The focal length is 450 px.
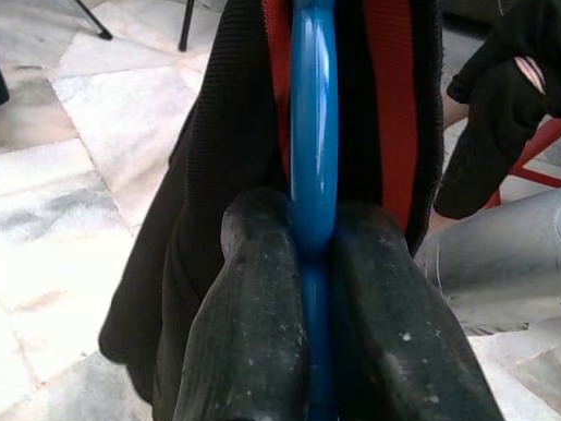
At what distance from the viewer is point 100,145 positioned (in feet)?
3.413

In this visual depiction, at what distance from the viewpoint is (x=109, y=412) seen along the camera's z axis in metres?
0.770

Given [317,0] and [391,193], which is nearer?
[317,0]

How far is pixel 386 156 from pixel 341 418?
0.203ft

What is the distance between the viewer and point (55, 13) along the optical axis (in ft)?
4.102

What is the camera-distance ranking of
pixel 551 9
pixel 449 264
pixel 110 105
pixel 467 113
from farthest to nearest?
pixel 110 105, pixel 467 113, pixel 551 9, pixel 449 264

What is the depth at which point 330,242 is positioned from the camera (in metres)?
0.081

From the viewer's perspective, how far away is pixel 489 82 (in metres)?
0.830

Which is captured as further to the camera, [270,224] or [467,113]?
[467,113]

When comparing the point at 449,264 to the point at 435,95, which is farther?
the point at 449,264

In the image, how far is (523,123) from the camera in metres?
0.830

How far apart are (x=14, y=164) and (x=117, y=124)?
0.804 feet

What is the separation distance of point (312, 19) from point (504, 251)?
0.316 m

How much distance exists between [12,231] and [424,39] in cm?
100.6

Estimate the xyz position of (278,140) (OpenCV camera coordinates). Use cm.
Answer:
(-0.1, -1.7, 10.7)

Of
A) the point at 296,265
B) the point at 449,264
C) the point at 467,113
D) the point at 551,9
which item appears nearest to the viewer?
the point at 296,265

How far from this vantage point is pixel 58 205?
948 millimetres

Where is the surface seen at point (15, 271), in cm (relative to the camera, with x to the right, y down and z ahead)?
(-52.2, 11.9, 86.3)

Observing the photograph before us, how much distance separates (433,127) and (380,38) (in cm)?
2.3

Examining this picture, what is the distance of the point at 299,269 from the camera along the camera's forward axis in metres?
0.073

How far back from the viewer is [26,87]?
1.102 meters

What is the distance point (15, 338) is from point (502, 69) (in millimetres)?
1022

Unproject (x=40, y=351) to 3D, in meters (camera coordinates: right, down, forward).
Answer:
(-0.433, 0.255, 0.798)
